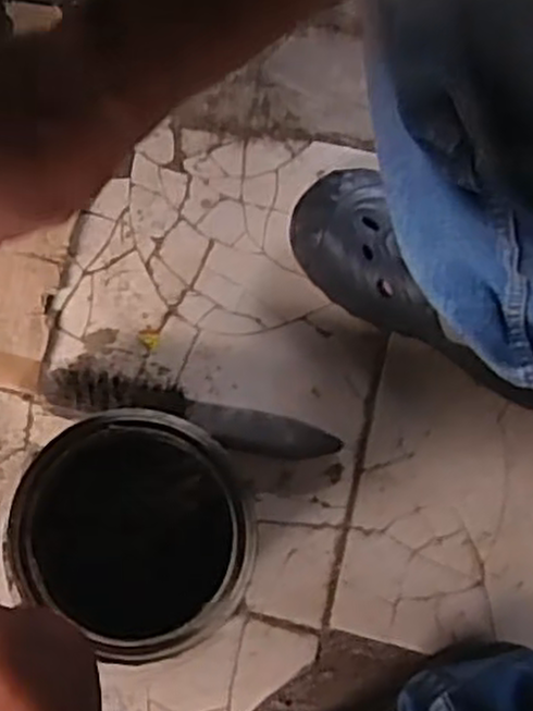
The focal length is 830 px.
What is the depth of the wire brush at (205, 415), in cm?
66.9
